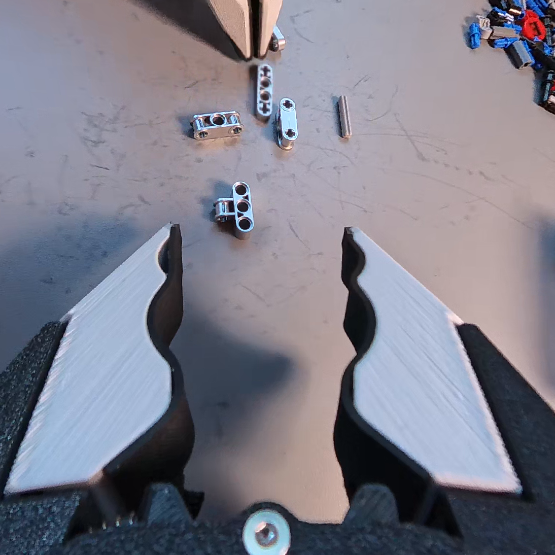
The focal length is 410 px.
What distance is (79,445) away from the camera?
66 millimetres

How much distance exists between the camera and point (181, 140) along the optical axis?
18.1 centimetres

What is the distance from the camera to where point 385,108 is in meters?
0.218

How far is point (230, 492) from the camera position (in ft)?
0.469

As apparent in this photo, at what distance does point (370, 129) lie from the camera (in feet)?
0.691

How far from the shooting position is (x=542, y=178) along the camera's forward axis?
0.753ft

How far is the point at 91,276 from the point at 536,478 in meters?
0.145

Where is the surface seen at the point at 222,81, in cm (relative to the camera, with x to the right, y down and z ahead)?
(-2.7, -9.6, 19.6)

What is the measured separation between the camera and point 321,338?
0.169 m

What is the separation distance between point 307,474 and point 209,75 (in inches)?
7.12

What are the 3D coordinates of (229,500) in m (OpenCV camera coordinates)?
(-0.017, 0.077, 0.142)

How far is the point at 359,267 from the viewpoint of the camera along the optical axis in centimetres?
11.5

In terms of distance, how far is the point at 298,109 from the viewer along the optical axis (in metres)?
0.203

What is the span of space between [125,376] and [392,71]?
22.1 centimetres

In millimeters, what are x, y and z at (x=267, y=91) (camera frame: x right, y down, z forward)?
(-5, -90, 196)
